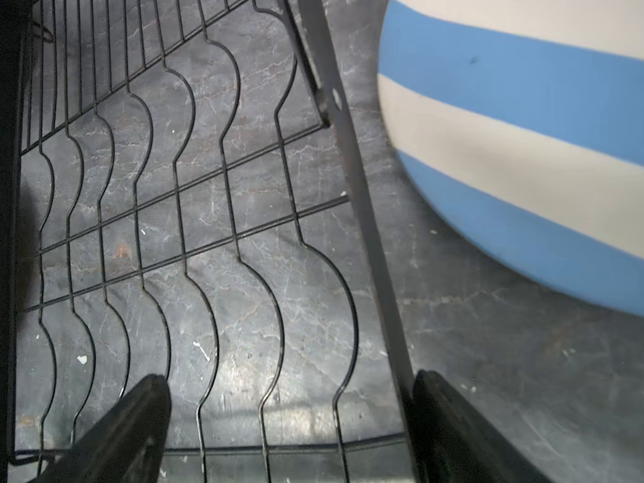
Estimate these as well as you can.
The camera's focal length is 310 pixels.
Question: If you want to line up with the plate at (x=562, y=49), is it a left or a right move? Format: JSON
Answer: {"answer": "right"}

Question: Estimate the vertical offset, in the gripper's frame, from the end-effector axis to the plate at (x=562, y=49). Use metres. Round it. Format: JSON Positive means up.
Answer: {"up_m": 0.09}

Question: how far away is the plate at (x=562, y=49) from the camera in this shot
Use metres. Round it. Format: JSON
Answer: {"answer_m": 0.13}

